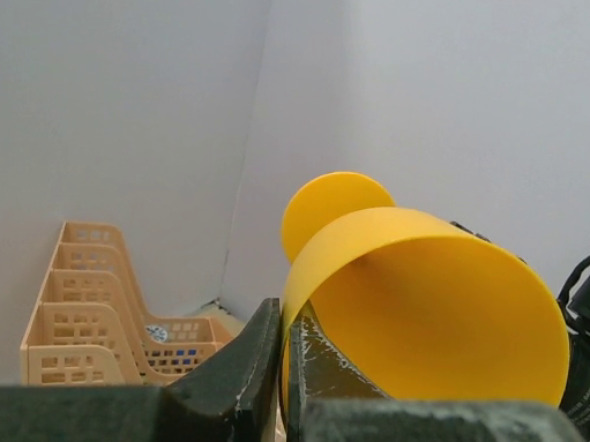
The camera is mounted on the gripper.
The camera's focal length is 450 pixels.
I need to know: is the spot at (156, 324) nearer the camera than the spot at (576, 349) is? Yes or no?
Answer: no
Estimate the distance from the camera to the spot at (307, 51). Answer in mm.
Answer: about 889 mm
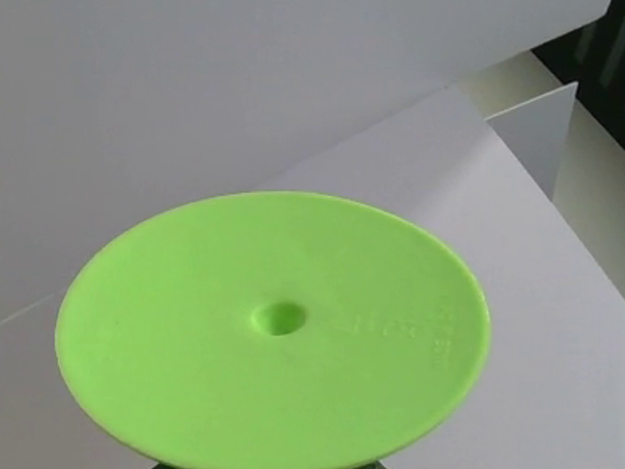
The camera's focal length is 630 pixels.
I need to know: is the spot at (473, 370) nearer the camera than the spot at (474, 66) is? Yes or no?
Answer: yes
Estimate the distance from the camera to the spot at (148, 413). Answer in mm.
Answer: about 91 mm
